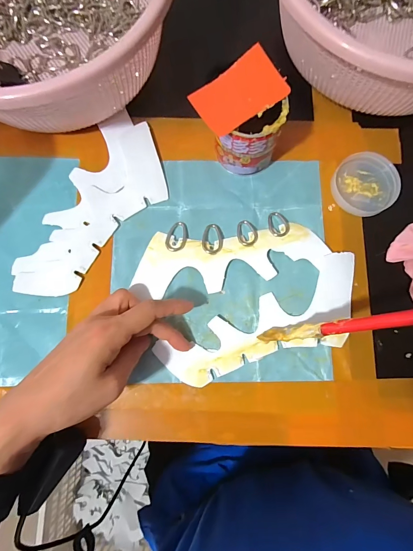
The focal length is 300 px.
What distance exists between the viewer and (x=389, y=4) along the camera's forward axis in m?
0.353

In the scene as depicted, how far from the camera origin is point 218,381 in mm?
290

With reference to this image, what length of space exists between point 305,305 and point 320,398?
8.8 cm

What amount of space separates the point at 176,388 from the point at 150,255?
13.5 centimetres

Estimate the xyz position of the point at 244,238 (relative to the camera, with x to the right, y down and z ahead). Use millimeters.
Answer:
(39, -38, 311)

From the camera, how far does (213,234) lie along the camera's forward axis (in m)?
0.316

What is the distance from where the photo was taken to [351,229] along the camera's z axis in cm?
31.5

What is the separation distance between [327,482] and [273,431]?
0.224 feet

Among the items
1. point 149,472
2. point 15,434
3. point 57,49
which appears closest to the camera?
point 15,434

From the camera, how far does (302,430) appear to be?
0.279m

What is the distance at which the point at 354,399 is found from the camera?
28.3 cm

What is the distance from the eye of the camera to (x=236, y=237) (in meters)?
0.312

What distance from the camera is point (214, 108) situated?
26.1 cm

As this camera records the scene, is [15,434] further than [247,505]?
No

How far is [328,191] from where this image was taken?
1.049 feet

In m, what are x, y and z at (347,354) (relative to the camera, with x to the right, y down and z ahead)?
(0.137, 0.077, 0.291)

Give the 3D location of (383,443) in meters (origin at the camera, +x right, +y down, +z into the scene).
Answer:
(0.162, 0.154, 0.275)

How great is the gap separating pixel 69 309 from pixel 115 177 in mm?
149

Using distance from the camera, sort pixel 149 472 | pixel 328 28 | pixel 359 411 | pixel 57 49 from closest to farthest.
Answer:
pixel 328 28, pixel 359 411, pixel 57 49, pixel 149 472

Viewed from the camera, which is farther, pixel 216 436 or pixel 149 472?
pixel 149 472

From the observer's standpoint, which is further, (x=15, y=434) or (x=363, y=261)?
(x=363, y=261)

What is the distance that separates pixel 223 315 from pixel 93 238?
15.8cm

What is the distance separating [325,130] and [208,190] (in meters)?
0.150
